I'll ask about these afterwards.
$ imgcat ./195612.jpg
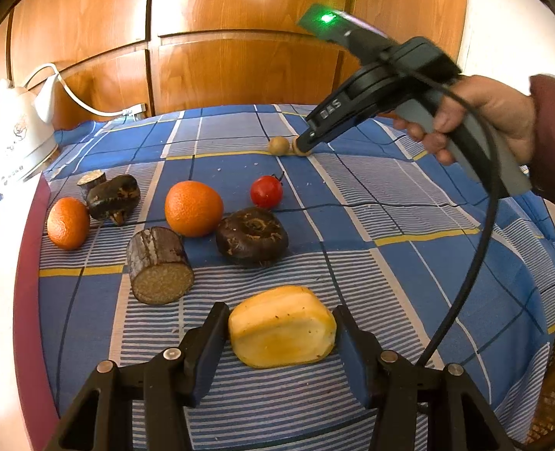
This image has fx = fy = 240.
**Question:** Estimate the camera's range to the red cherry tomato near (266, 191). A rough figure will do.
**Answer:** 7 inches

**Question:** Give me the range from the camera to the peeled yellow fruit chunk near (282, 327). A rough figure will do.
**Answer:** 4 inches

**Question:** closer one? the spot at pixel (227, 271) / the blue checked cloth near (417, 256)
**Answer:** the spot at pixel (227, 271)

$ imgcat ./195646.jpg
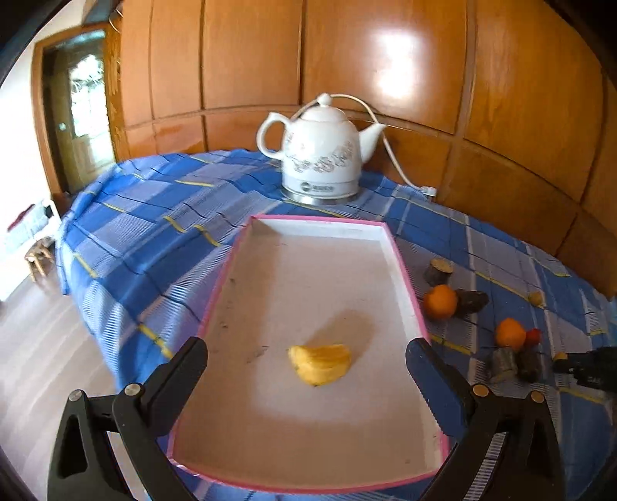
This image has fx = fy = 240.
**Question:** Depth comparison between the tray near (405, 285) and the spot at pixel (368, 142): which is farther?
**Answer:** the spot at pixel (368, 142)

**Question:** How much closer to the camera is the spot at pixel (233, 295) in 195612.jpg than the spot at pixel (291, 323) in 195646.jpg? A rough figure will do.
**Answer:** 4 inches

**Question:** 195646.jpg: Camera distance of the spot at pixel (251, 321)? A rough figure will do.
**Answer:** 9 inches

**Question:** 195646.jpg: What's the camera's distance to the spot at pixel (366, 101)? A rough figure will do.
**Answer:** 17 inches

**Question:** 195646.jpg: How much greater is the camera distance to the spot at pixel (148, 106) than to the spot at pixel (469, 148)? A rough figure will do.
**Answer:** 13 inches

